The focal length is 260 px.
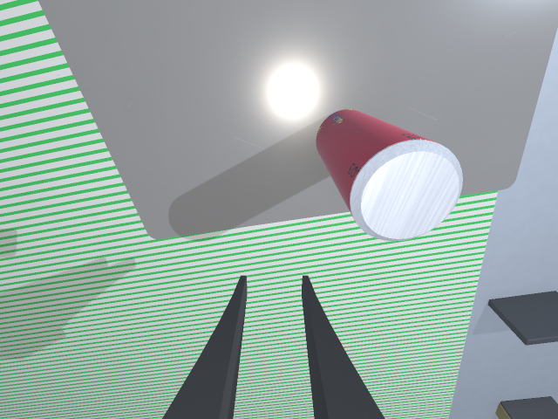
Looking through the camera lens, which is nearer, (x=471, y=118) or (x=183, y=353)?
(x=471, y=118)

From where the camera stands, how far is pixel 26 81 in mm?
217

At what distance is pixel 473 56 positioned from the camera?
8.25 inches

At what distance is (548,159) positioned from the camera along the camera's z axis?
1069mm

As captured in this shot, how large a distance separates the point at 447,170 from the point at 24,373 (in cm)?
62.0

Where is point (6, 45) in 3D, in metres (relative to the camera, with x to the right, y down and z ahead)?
(-0.218, -0.131, 0.205)

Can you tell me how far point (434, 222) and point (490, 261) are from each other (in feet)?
5.178

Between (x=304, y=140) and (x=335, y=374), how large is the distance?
201mm

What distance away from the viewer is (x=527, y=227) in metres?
1.220

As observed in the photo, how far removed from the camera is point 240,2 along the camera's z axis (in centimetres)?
19.3

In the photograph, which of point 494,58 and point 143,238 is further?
point 143,238

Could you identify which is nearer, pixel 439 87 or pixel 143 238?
pixel 439 87

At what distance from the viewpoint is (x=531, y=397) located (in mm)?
1889

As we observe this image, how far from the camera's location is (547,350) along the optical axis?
1641 millimetres

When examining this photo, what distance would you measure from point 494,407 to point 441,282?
8.500 ft

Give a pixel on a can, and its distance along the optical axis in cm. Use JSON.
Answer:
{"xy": [389, 175], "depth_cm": 11.5}

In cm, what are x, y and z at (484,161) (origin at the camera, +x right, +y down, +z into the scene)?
(20.1, -4.6, 25.0)

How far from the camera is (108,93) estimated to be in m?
0.221
